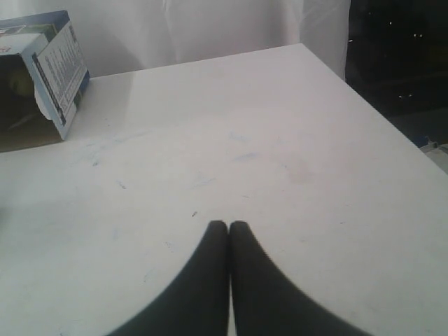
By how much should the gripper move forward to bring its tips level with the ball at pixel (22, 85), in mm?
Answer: 348 millimetres in the pointing direction.
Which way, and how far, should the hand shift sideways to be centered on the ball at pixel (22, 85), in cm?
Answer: 25.1 centimetres to the left to line up with the ball at pixel (22, 85).
